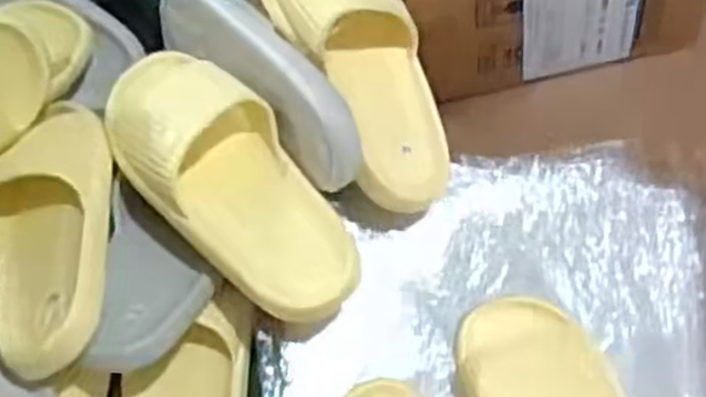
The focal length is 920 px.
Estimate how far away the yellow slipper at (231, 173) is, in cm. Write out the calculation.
Edge pixels: (125, 71), (349, 296)
Physical span across the line of sight ≈ 23.8 cm
Span in the image = √((349 - 125)² + (296 - 71)²) = 317 px
Distance = focal length · physical span / span in the image = 920 · 23.8 / 317 = 69.1 cm
